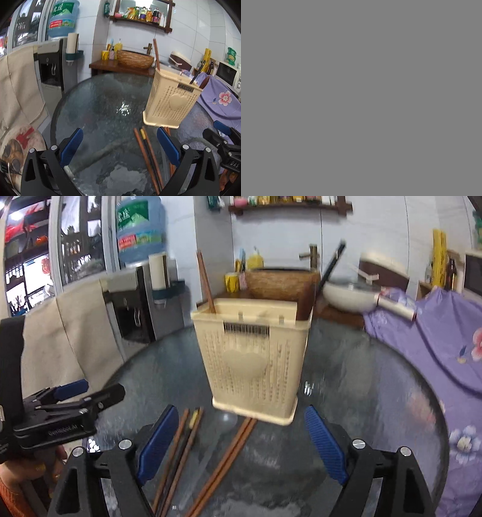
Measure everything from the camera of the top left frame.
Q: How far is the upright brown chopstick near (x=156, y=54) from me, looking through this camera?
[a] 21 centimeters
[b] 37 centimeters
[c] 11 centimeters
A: [a] 21 centimeters
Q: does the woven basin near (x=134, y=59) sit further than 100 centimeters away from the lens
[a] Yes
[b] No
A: [b] No
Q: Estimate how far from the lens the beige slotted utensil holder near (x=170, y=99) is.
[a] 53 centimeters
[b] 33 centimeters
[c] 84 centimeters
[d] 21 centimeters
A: [d] 21 centimeters
